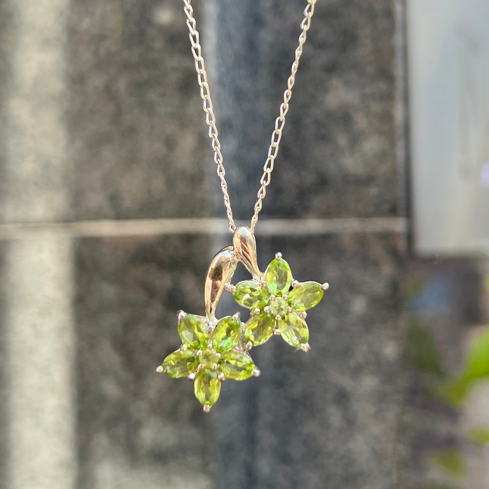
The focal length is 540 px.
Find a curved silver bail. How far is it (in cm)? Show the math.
Pixel: (218, 279)
Edges: (207, 318), (229, 246)
Size in the image = sqrt((229 - 207)^2 + (318 - 246)^2) = 75 px
True size: about 1.0 cm
Distance from the camera = focal length * true size / size in the image = 540 * 1.0 / 75 = 7.2 cm
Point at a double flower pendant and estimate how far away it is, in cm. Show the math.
Pixel: (234, 335)
Edges: (190, 379), (287, 263)
Size in the image = sqrt((287 - 190)^2 + (379 - 263)^2) = 151 px
True size: about 2.0 cm
Distance from the camera = focal length * true size / size in the image = 540 * 2.0 / 151 = 7.2 cm
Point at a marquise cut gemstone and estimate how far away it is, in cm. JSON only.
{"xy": [206, 386], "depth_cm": 7.2}
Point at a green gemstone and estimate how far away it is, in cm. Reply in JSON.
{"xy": [305, 295], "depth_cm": 7.2}
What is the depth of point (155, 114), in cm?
9.2
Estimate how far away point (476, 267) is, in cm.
9.8
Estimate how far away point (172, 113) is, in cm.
9.2
